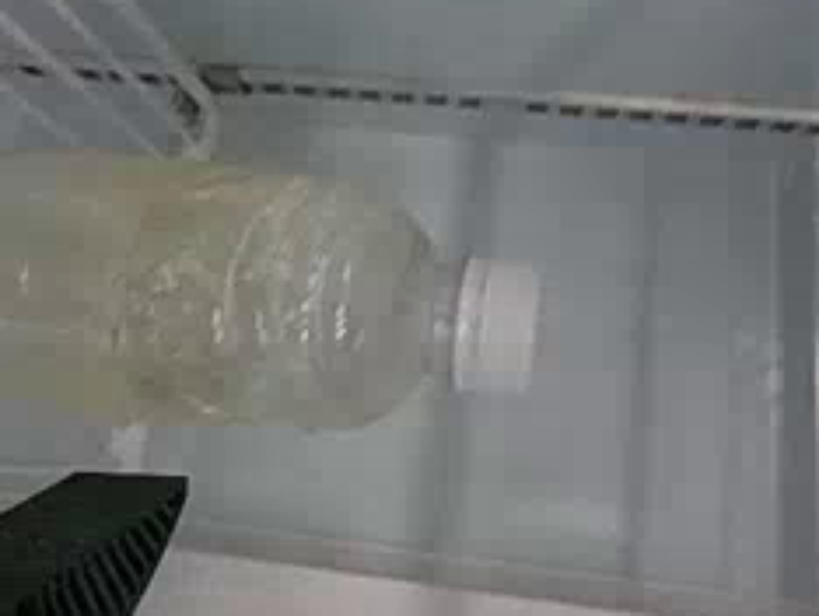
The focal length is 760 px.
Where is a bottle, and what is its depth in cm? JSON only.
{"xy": [113, 288], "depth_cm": 15.7}
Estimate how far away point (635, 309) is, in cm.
31.9
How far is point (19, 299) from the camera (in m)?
0.160
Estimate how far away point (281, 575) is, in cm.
28.6
